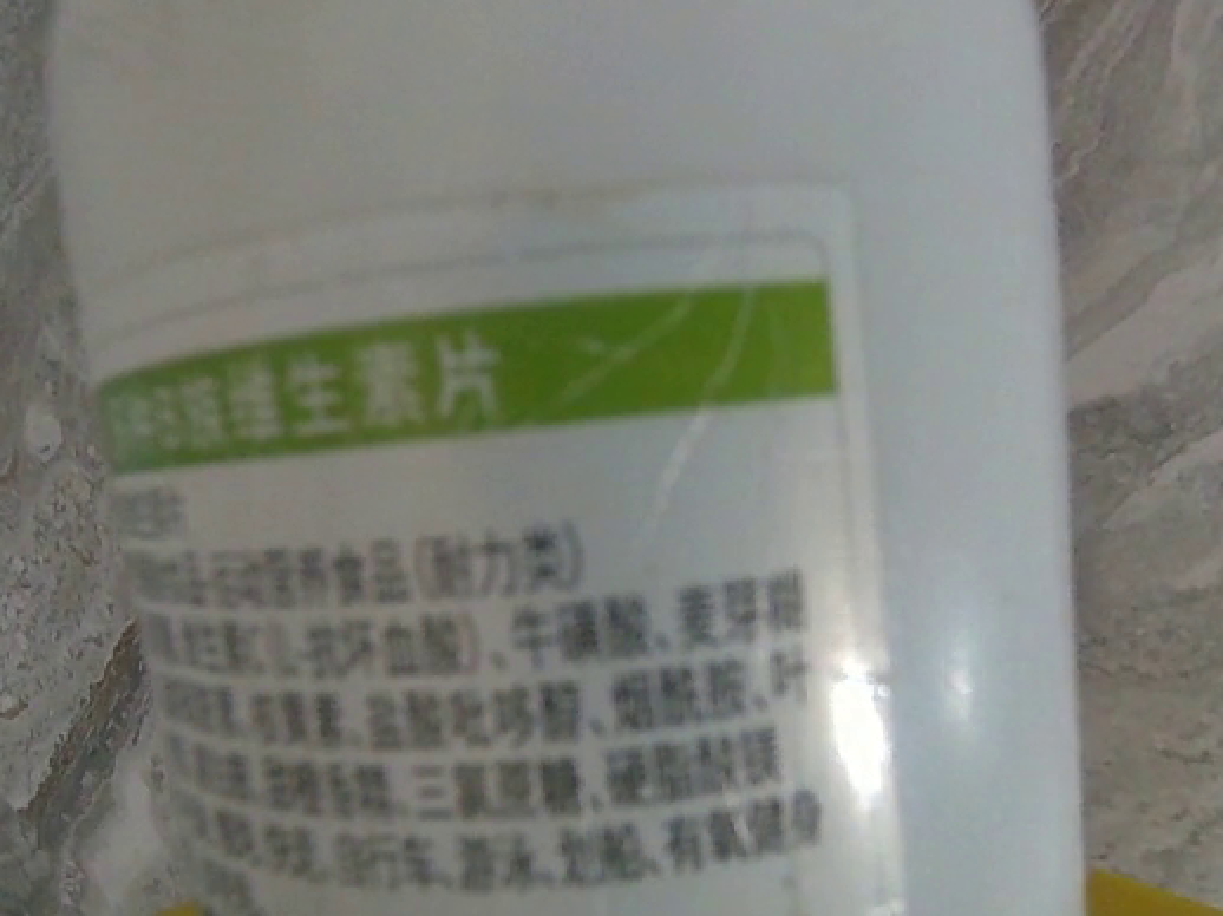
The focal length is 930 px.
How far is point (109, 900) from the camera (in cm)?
18.9
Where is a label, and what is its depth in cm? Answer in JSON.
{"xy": [499, 520], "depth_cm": 4.4}
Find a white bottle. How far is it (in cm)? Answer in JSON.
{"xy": [572, 336], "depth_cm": 4.4}
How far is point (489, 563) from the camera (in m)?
0.044
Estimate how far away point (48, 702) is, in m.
0.184
